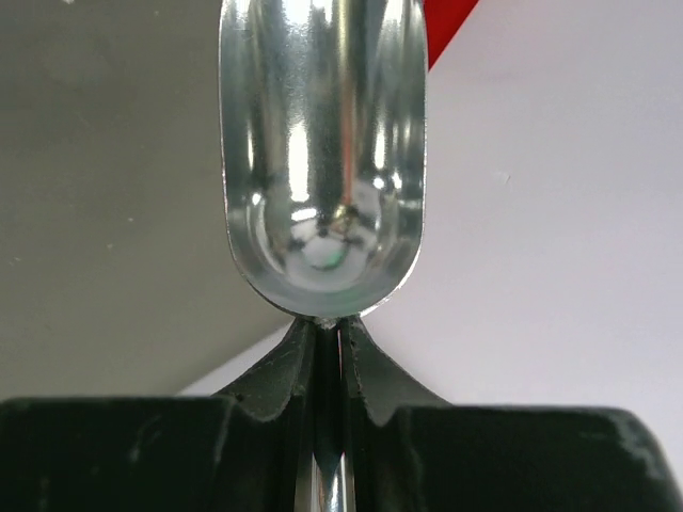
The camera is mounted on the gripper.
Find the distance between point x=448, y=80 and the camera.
0.519 meters
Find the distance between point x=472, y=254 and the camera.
0.589 meters
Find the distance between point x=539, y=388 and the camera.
0.599 meters
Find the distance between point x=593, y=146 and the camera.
0.444 meters
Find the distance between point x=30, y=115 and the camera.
0.251 meters
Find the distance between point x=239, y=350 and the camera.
0.666 meters
